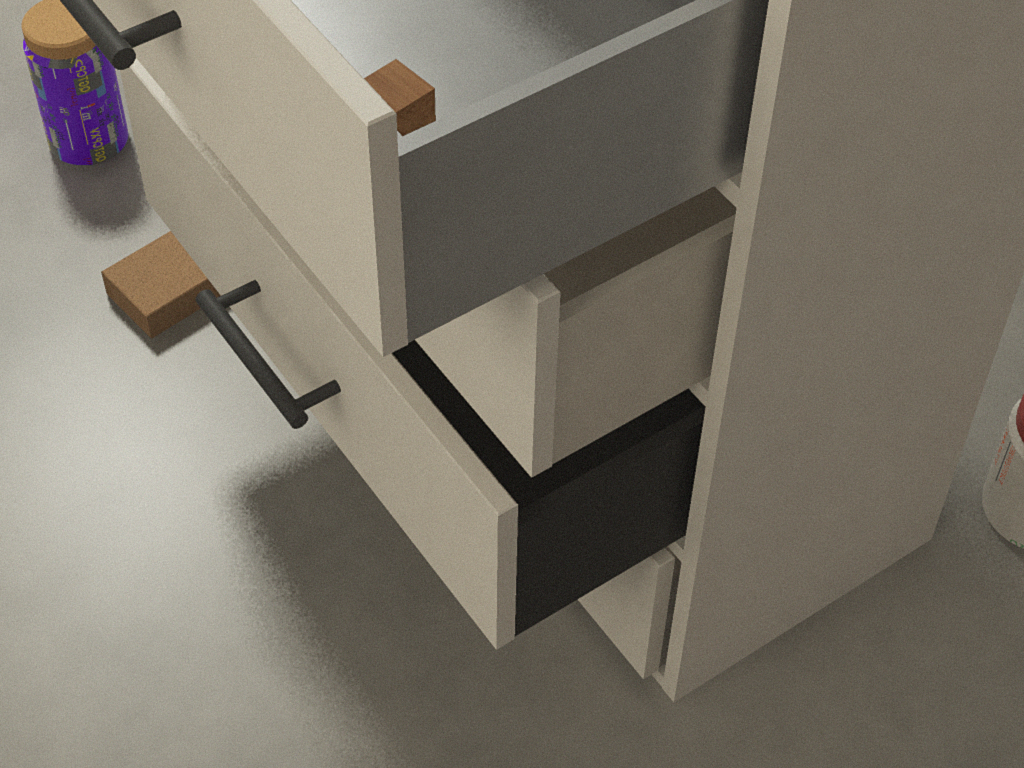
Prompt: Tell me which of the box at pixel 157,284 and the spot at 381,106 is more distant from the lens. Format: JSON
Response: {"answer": "box at pixel 157,284"}

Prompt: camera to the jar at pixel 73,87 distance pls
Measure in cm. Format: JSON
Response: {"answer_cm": 137.8}

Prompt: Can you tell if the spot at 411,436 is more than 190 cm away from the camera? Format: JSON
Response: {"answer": false}

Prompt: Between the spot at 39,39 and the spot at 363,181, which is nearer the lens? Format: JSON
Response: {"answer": "spot at 363,181"}

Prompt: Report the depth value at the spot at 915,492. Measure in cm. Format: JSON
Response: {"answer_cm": 116.4}

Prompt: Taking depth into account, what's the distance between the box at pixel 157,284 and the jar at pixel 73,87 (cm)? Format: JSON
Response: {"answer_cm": 16.9}

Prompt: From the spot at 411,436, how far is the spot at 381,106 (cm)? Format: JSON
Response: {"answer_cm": 32.9}

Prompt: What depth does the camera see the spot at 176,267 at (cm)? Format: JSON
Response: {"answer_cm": 134.9}

